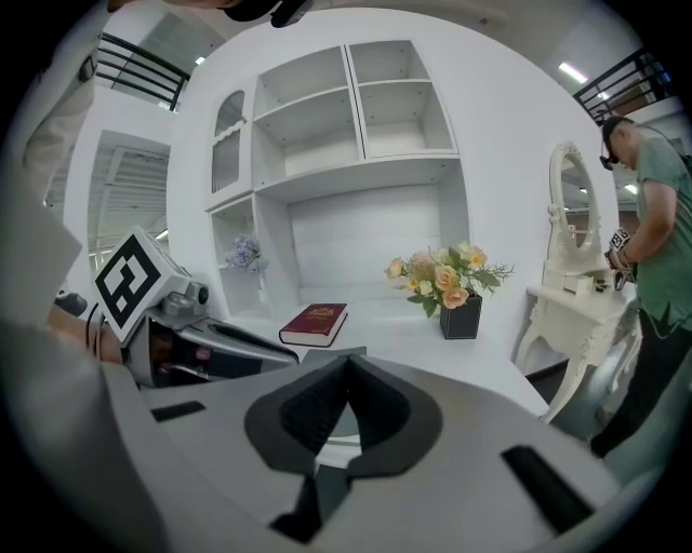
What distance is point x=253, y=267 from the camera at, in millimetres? 504 mm
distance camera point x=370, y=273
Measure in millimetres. 748 mm
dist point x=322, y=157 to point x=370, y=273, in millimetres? 603 mm
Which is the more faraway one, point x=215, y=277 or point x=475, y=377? point x=215, y=277
